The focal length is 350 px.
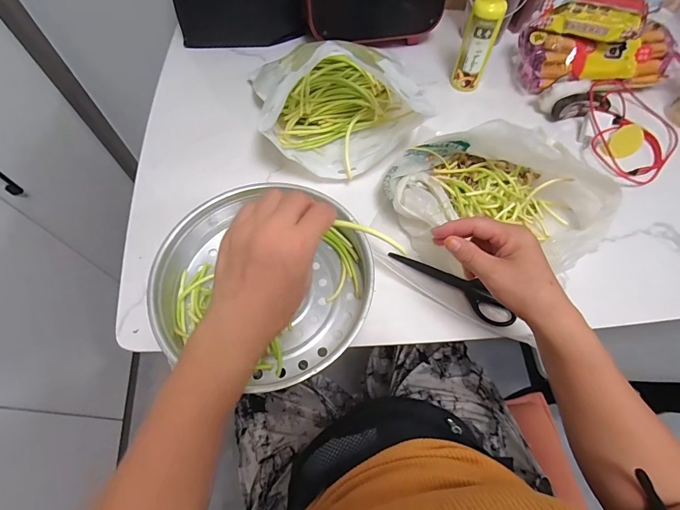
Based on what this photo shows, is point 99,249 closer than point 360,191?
No

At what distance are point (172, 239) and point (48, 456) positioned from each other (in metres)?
0.680

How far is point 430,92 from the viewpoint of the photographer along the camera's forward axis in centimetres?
67.9

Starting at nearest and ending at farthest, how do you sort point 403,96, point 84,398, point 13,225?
1. point 403,96
2. point 13,225
3. point 84,398

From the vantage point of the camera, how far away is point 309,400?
1.980ft

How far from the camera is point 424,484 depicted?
1.025 feet

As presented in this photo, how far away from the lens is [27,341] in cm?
71.4

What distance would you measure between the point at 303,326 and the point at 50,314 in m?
0.681

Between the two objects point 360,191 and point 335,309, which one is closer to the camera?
point 335,309

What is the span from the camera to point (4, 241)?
2.257 feet

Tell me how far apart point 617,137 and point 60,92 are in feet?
4.036

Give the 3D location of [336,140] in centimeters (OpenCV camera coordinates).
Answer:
(-0.5, -18.8, 57.5)

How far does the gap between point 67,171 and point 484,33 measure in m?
0.975

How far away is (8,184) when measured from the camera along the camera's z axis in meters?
0.713

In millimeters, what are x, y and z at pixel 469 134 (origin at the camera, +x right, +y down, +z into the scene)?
(187, -175, 507)

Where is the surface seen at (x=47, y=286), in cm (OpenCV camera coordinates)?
(-64.4, 7.0, 77.1)

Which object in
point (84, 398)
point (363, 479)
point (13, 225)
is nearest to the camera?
point (363, 479)

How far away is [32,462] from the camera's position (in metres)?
0.714

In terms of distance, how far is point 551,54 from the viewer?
0.612m

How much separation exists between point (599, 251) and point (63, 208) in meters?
1.109

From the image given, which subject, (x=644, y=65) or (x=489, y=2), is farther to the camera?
(x=644, y=65)

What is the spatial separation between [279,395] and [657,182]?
85.7 cm

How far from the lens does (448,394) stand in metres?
0.548
